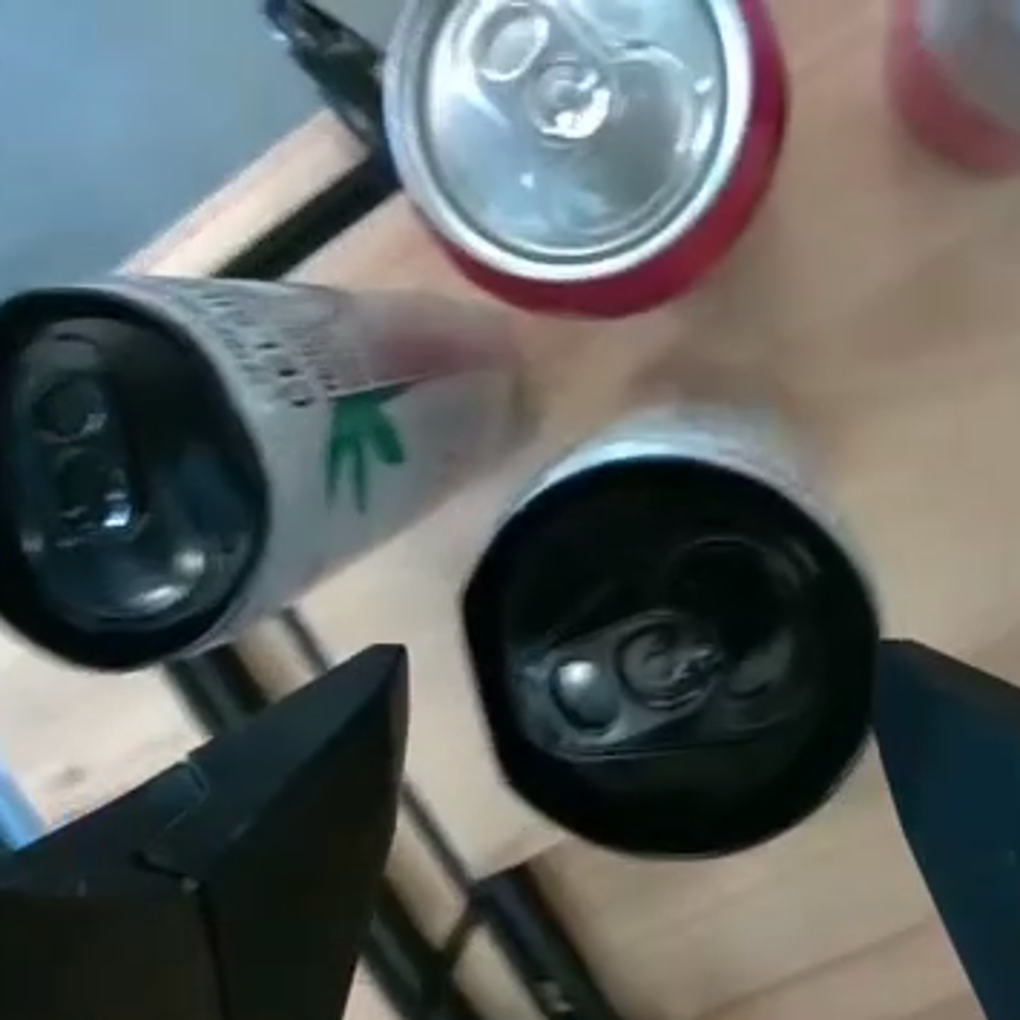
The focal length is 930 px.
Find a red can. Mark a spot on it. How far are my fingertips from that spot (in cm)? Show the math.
Where the fingertips would meet: pixel (650, 688), depth ≈ 11.0 cm
Red can: pixel (587, 113), depth ≈ 13.4 cm
Ahead = object depth - fingertip depth = 13.4 - 11.0 = 2.4 cm
Right of the fingertips ≈ -0.7 cm
Down from the fingertips ≈ -7.8 cm
Distance = √(ahead² + right² + down²) = √(2.4² + (-0.7)² + (-7.8)²) = 8.2 cm
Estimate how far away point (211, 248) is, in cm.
30.4
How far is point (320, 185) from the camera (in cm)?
29.0
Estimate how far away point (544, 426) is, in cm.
26.9
